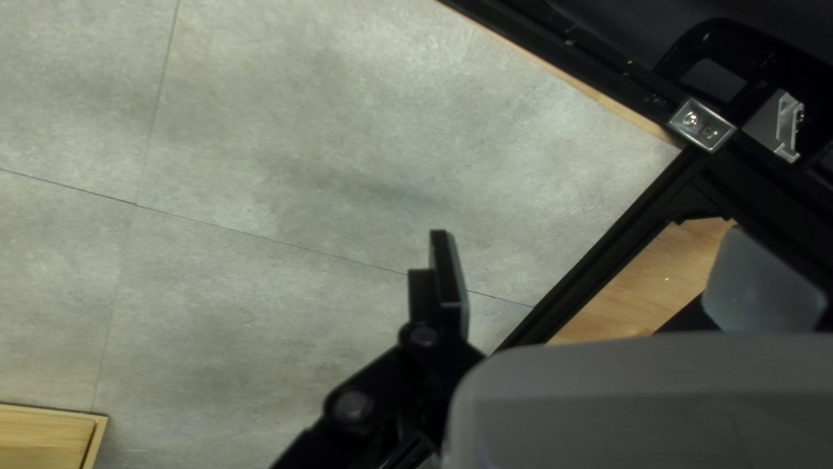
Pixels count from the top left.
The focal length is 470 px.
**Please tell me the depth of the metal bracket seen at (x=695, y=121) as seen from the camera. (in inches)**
~11.3 in

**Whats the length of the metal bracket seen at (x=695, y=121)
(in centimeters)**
~3.4 cm

